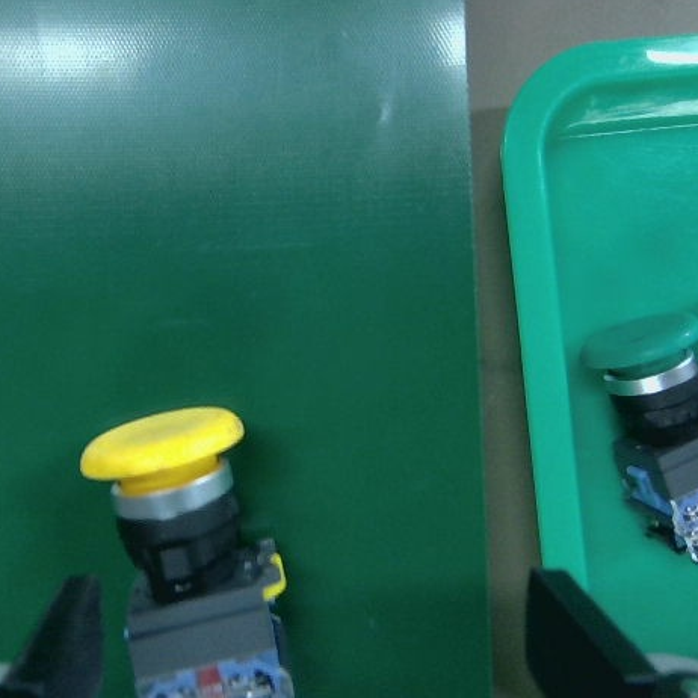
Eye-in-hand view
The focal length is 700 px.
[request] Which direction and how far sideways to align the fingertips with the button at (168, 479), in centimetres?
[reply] left: 3.2 centimetres
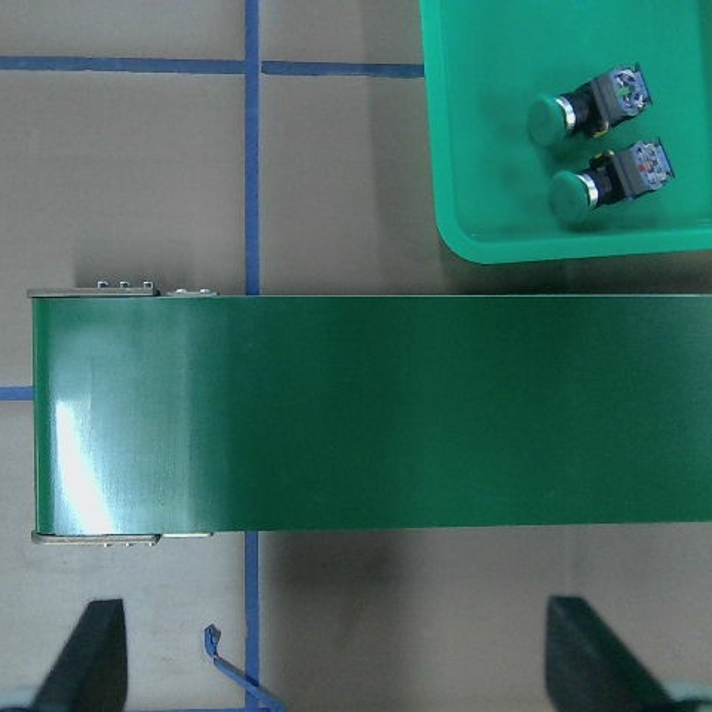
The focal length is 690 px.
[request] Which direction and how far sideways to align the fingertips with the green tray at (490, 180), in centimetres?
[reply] right: 14.0 centimetres
